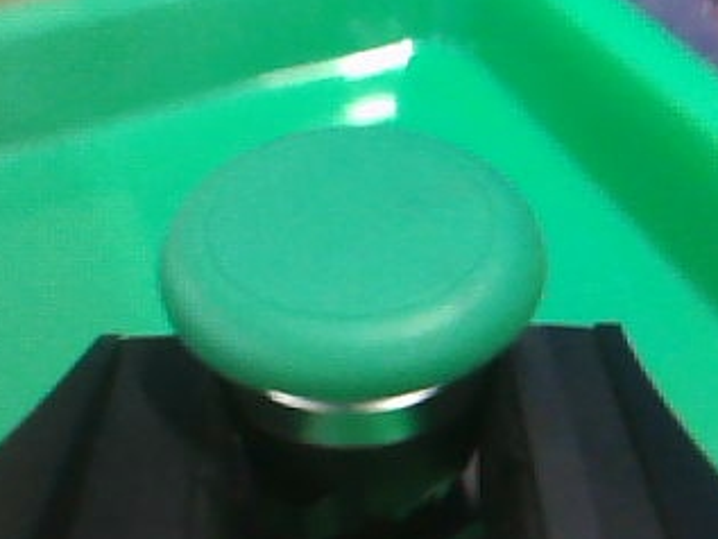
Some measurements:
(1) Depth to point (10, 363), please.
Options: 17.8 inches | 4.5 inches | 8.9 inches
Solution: 8.9 inches
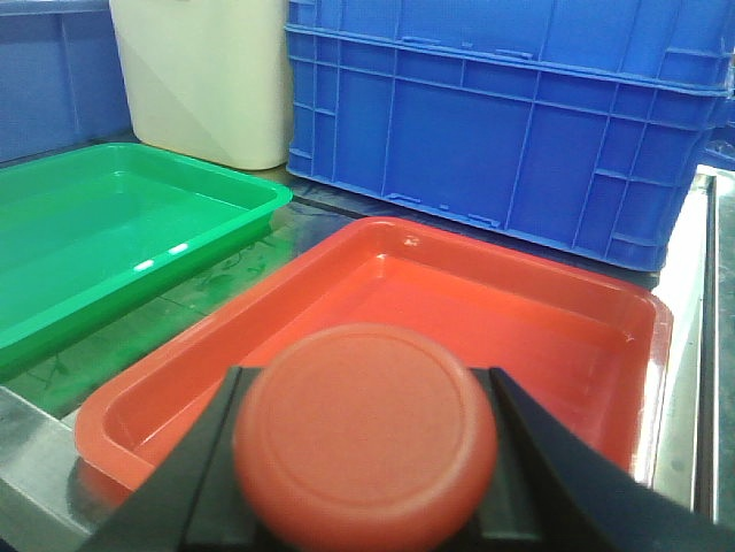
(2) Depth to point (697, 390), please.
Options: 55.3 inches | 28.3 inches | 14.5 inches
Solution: 14.5 inches
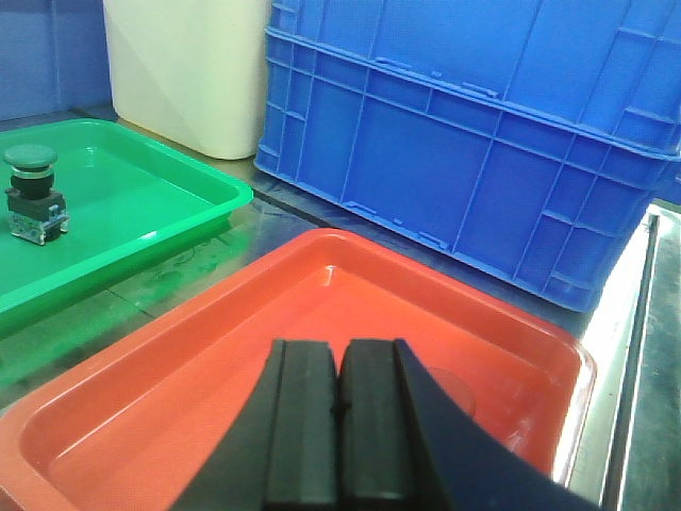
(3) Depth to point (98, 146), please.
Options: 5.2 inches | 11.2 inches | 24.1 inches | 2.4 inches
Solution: 24.1 inches
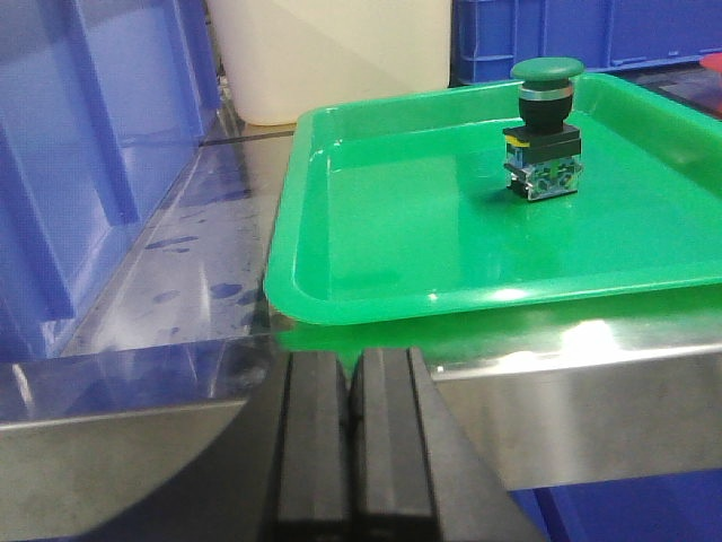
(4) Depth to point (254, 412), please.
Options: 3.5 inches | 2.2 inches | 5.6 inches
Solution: 3.5 inches
